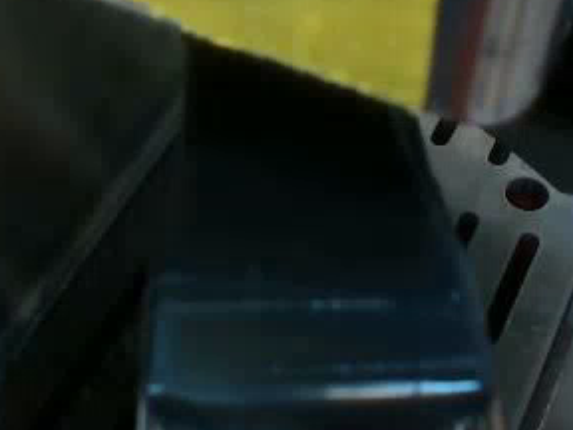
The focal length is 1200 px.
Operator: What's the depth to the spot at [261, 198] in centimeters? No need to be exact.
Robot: 9 centimeters
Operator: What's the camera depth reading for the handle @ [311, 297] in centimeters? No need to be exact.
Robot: 8 centimeters
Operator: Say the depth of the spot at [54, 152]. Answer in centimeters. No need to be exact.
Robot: 27 centimeters
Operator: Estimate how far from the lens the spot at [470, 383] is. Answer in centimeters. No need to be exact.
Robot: 8 centimeters
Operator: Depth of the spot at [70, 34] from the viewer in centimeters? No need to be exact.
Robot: 26 centimeters
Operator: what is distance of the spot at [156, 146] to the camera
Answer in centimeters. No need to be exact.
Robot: 31 centimeters
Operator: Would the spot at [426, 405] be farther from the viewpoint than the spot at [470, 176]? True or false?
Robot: false
